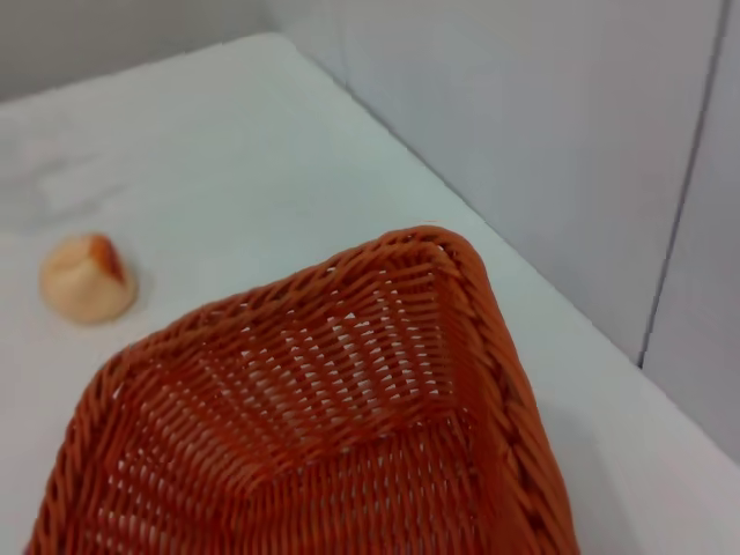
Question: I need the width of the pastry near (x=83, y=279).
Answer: Approximately 5.2 centimeters

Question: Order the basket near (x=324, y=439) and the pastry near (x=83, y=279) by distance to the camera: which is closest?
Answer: The basket

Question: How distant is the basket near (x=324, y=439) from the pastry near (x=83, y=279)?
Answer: Approximately 18.4 centimeters

